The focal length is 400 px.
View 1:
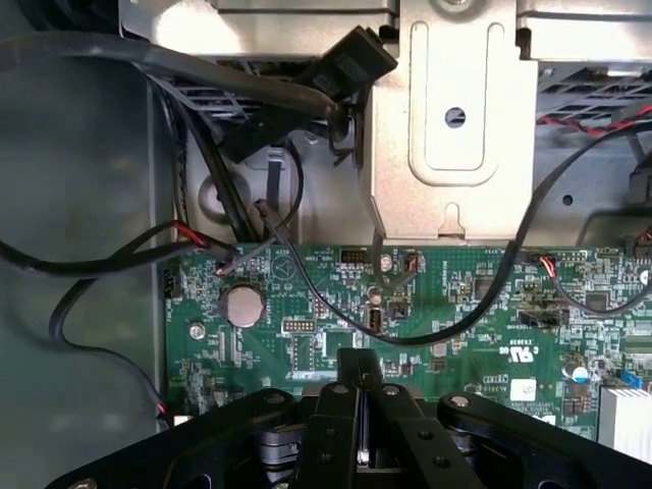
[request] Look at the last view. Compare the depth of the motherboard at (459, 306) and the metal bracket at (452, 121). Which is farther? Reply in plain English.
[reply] The motherboard is further.
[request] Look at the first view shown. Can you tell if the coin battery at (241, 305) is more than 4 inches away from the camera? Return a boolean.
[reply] true
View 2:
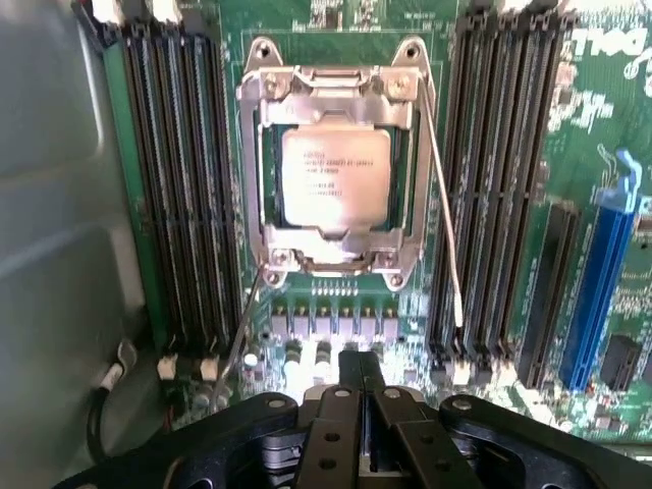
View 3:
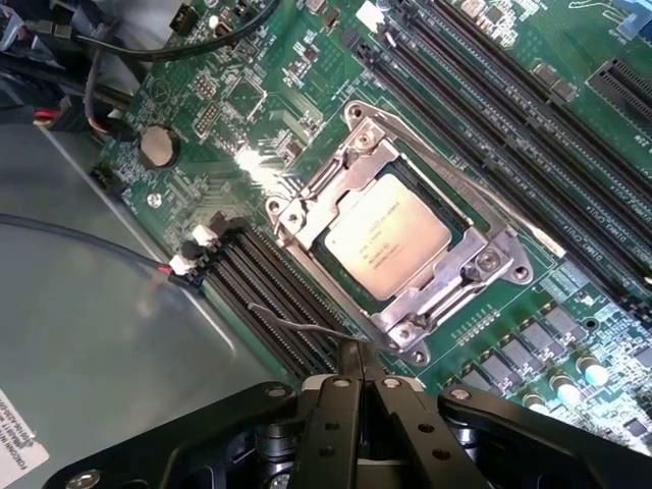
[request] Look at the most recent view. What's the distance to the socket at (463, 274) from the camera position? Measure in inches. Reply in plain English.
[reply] It's about 6 inches away.
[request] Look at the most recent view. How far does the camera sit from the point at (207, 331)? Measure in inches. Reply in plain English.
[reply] Its depth is about 8 inches.
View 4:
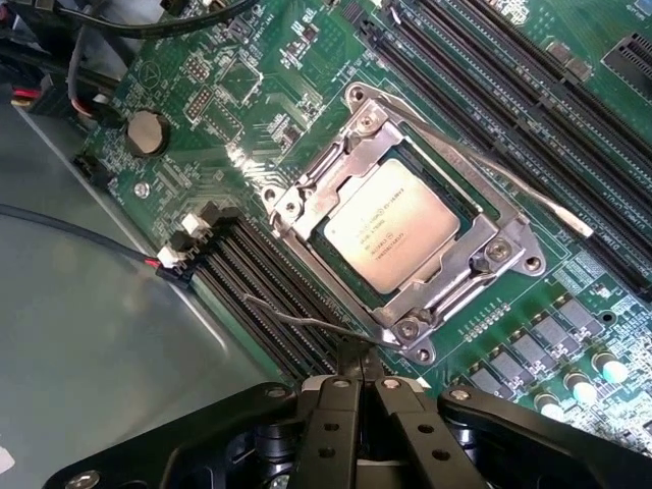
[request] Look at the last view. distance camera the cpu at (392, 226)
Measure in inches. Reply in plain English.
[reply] 6 inches.
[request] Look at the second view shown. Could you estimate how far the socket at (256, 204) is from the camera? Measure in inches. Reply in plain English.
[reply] 7 inches.
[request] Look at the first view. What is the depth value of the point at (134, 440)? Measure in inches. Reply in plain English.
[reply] It's about 7 inches away.
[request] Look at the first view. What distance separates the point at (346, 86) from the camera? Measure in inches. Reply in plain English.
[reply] Looks like 5 inches.
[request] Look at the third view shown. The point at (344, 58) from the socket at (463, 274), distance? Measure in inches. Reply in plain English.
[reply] The distance is about 4 inches.
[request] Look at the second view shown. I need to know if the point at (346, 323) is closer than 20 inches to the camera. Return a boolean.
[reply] true
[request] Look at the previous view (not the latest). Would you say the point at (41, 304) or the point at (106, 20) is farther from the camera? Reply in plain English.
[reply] The point at (106, 20) is further.
